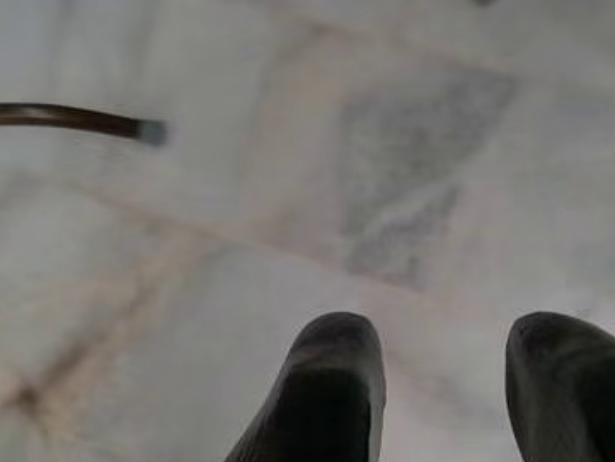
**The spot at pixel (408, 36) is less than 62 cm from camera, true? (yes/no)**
No

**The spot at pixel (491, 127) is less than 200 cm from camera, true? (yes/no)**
Yes

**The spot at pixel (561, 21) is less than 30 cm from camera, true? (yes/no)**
No

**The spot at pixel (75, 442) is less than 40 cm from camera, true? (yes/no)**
No

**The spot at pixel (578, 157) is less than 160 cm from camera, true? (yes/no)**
Yes

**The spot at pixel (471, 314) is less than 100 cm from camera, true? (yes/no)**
Yes

